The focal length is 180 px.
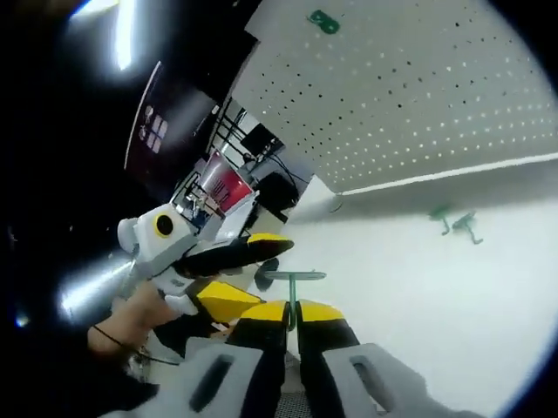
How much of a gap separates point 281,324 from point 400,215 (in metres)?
0.296

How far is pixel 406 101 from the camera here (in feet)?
0.615

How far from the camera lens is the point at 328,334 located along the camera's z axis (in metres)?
0.065

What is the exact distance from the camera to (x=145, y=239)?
0.485 feet

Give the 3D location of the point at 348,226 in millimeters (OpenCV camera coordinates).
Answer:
(125, 29, 381)

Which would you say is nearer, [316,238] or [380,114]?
[380,114]

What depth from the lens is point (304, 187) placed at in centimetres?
267.0

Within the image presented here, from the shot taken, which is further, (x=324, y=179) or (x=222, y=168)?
(x=222, y=168)

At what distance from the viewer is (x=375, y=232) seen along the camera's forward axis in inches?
12.27

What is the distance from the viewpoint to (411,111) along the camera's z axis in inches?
7.70

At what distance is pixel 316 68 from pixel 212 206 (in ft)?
16.951

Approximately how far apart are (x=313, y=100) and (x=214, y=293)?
312mm

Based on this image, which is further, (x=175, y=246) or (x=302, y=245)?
(x=302, y=245)

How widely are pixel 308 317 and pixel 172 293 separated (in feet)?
0.385

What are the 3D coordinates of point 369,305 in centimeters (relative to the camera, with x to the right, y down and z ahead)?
(11.6, 13.5, 22.9)

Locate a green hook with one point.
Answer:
(293, 279)

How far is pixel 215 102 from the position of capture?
1.533 ft

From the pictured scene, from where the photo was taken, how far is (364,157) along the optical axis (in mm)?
327
